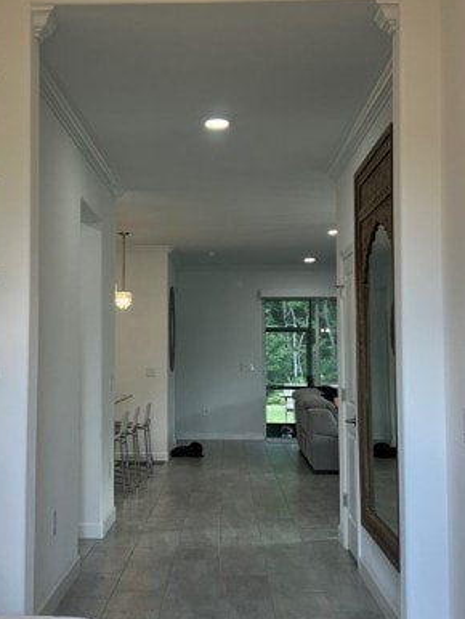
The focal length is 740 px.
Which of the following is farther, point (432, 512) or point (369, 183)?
point (369, 183)

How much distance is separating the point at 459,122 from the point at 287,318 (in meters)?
10.4

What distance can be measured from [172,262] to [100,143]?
644cm

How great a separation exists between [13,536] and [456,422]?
1666 millimetres

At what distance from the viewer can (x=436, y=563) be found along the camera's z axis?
2.79 meters

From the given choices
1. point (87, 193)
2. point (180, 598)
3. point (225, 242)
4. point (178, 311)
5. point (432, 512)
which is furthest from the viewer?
point (178, 311)

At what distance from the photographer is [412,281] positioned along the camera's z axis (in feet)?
9.35

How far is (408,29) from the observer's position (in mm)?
2892

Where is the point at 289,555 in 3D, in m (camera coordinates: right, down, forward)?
(0.39, 1.71, 5.26)

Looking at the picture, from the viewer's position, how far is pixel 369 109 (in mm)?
4234

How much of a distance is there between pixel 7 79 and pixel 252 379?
400 inches

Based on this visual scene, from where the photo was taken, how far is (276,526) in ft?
20.4

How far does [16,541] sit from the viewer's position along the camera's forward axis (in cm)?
275

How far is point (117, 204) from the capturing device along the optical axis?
7032 mm

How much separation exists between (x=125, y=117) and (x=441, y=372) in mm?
2595

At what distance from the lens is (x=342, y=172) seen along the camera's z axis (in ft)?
18.5

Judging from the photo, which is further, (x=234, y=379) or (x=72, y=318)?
(x=234, y=379)

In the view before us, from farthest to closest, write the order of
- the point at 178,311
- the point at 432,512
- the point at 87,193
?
the point at 178,311 → the point at 87,193 → the point at 432,512

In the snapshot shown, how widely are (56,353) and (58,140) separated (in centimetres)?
120

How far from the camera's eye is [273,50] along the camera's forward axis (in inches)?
135

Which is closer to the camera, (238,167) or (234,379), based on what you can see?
(238,167)

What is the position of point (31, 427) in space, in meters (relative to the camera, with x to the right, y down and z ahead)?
(-0.78, 0.45, 2.84)

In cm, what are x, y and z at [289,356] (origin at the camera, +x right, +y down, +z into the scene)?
(97, 81, 1298)
